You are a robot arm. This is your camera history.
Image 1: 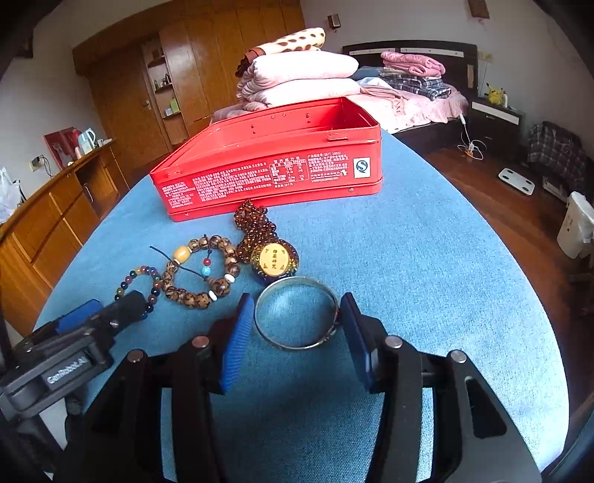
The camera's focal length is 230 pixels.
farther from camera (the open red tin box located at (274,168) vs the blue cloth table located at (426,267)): the open red tin box
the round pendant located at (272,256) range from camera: 161 millimetres
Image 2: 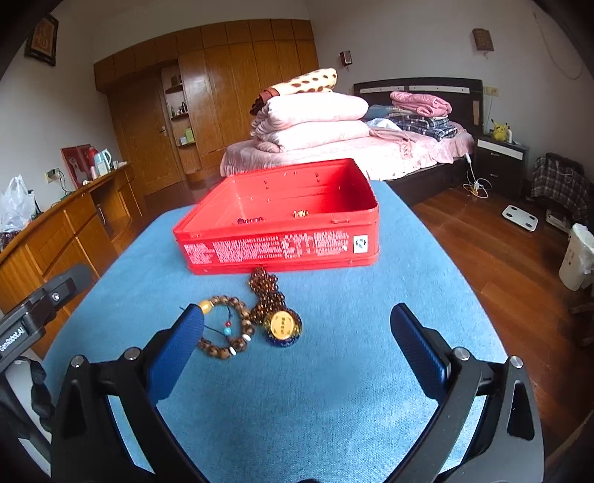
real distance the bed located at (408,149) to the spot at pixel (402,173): 174 millimetres
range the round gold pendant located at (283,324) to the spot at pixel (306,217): 105 millimetres
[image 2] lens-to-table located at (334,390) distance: 140 millimetres
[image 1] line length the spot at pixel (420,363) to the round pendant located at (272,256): 120 millimetres
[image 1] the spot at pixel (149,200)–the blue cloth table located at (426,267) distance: 408 millimetres
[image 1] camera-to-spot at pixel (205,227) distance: 226 millimetres
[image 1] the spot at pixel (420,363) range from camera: 59 millimetres
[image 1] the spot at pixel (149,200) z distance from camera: 332 millimetres
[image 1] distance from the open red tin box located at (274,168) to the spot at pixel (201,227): 101 millimetres
